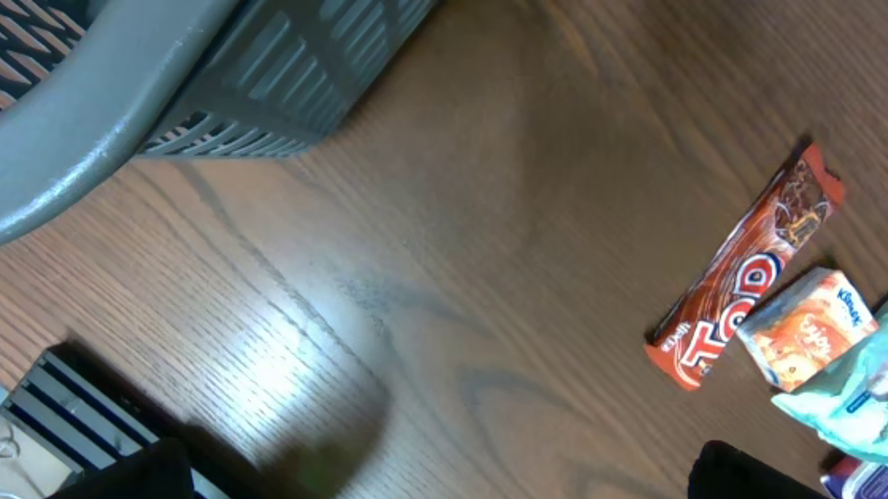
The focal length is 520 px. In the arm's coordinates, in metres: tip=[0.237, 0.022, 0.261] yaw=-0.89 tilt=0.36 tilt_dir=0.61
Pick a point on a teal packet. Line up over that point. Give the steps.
Teal packet: pixel (850, 398)
Spot straight below the gripper: (427, 296)
Gap right in the image: about 0.282 m
Gap up in the image: about -0.061 m
Image right, in the arm's axes = (cos(yaw), sin(yaw)) = (cos(-0.89), sin(-0.89)) = (0.629, -0.777)
Image up, in the arm's axes = (-sin(yaw), cos(yaw)) = (0.777, 0.629)
Move = gap right * image right + gap up * image up = 0.282 * (0.629, -0.777) + (-0.061) * (0.777, 0.629) = (0.130, -0.257) m
Goal = tip + move = (0.237, 0.022) + (0.130, -0.257) = (0.367, -0.235) m
Length of the move = sqrt(0.130^2 + (-0.257)^2) = 0.288 m
Lined up before the move (within 0.02 m)? 0.288 >= 0.02, so no
